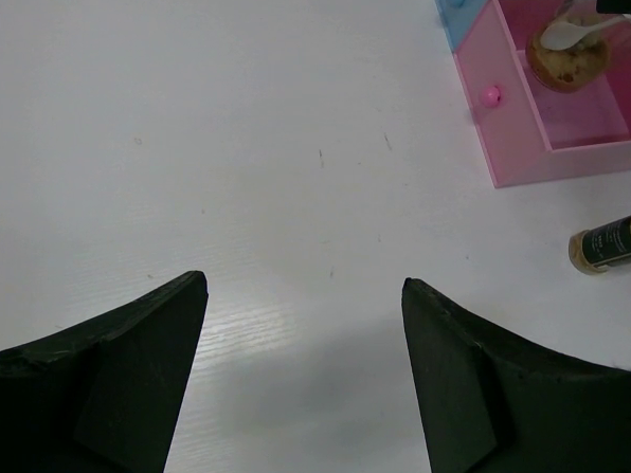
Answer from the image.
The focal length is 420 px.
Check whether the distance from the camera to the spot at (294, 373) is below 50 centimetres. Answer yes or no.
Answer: Yes.
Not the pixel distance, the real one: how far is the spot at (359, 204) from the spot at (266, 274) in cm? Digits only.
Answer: 9.9
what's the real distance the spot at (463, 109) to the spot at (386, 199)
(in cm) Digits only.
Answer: 12.7
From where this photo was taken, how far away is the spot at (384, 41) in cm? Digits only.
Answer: 40.9
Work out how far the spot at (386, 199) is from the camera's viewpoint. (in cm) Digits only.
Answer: 36.1
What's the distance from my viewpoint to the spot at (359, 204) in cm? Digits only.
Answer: 35.6
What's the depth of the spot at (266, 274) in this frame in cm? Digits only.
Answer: 32.9
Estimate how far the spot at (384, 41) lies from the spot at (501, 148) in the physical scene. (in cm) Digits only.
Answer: 15.6
